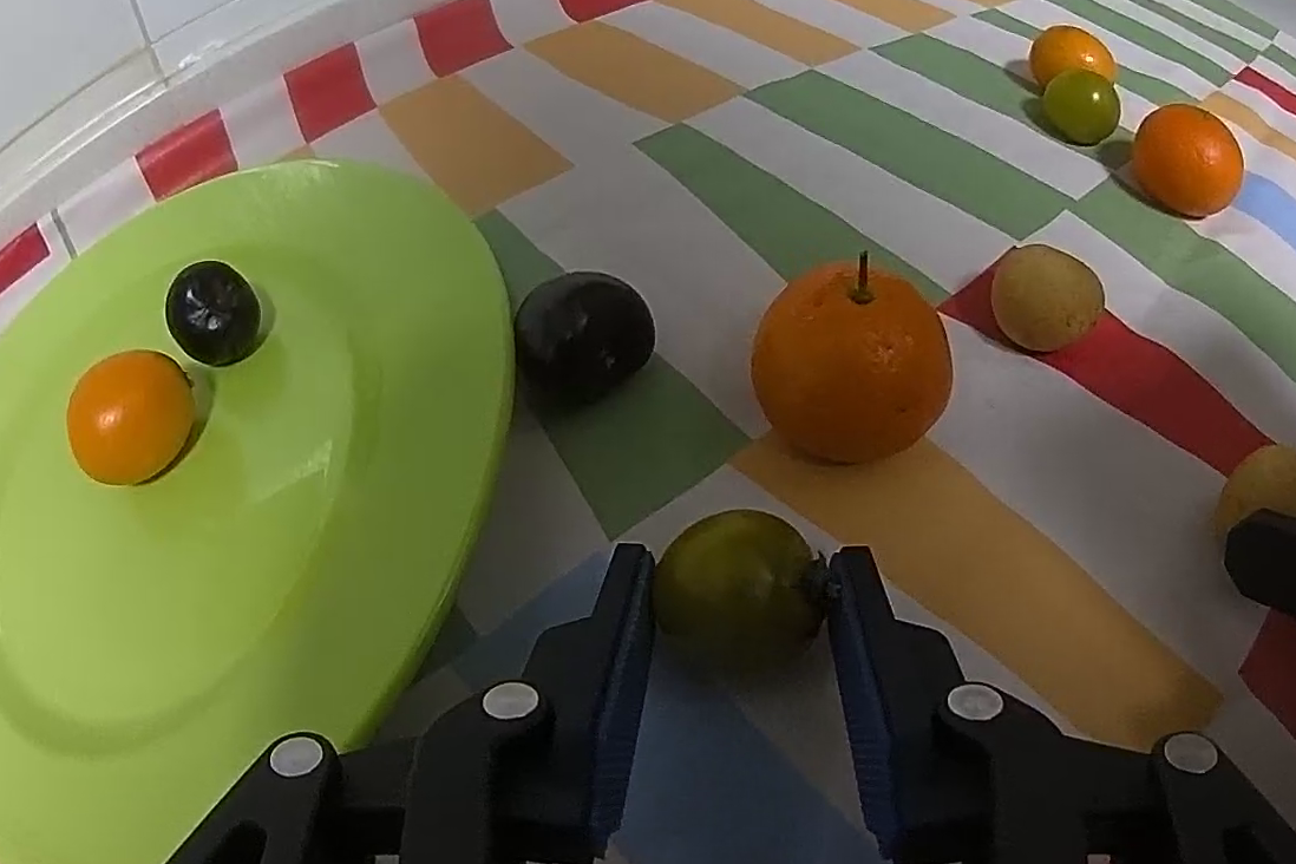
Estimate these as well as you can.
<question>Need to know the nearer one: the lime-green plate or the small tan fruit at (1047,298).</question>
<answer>the lime-green plate</answer>
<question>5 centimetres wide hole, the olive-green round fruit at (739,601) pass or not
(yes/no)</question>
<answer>yes</answer>
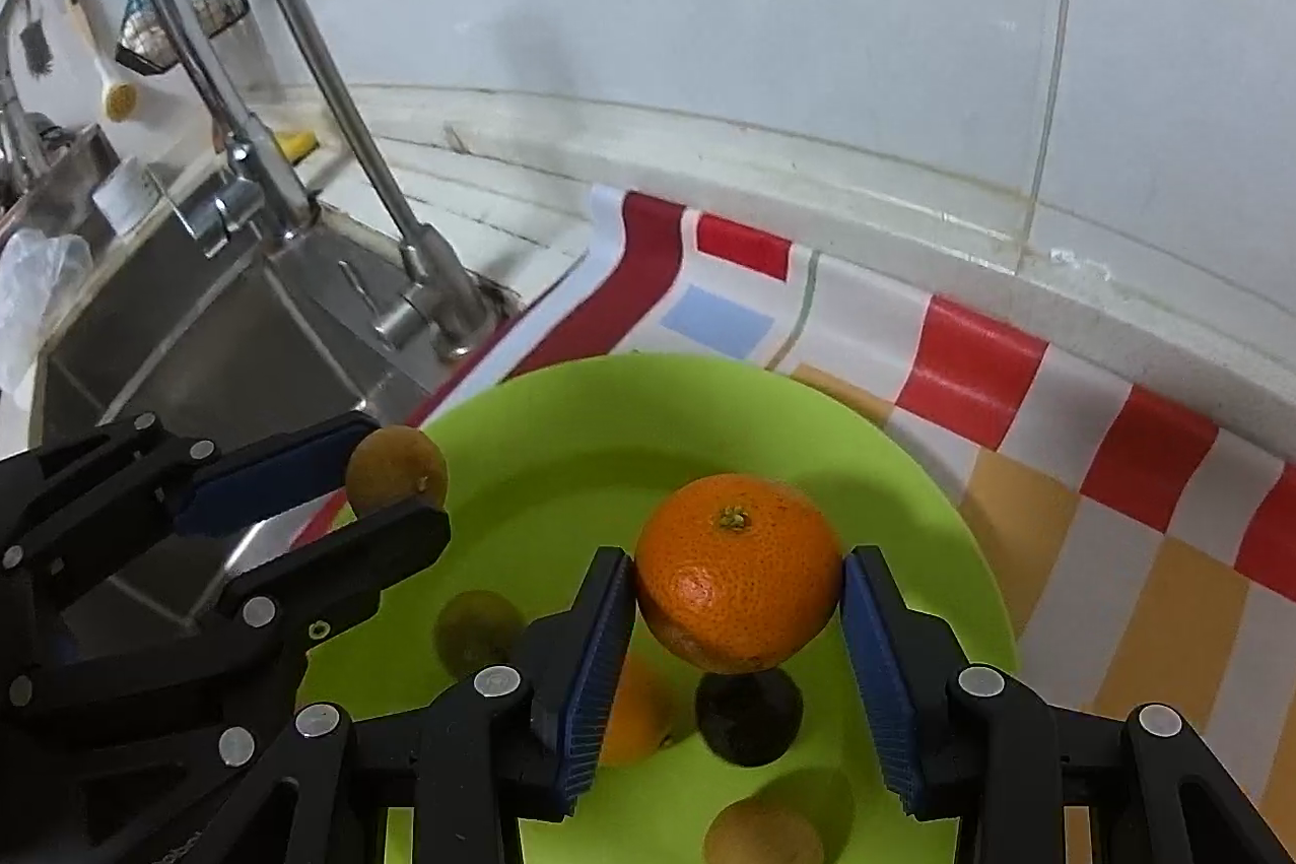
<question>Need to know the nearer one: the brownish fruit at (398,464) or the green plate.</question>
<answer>the brownish fruit</answer>
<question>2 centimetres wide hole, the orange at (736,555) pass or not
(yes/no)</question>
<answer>no</answer>
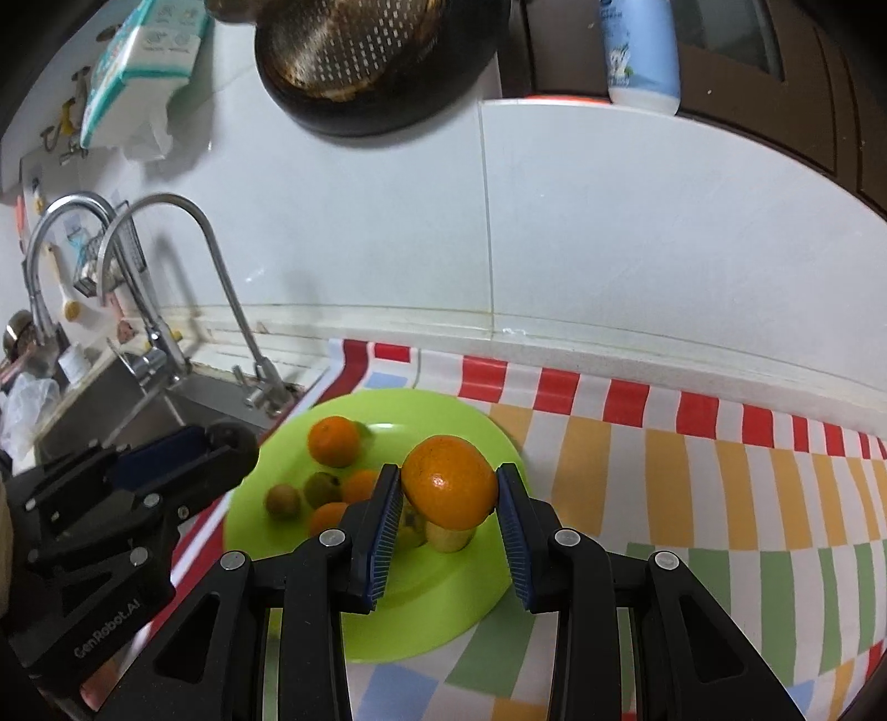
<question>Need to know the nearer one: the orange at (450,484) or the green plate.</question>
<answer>the orange</answer>
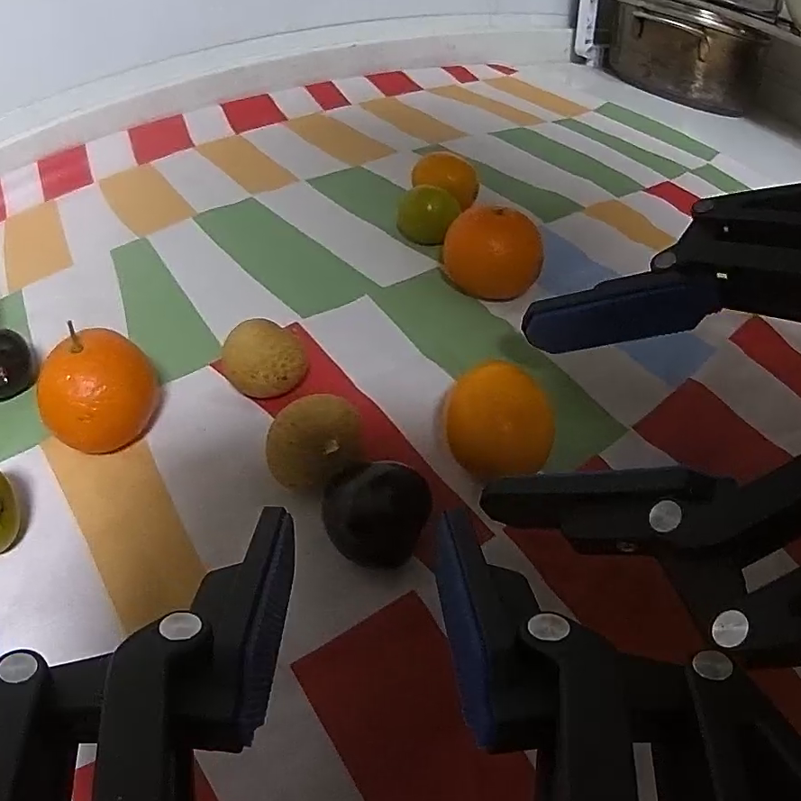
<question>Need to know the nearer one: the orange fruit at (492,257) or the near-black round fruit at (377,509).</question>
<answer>the near-black round fruit</answer>
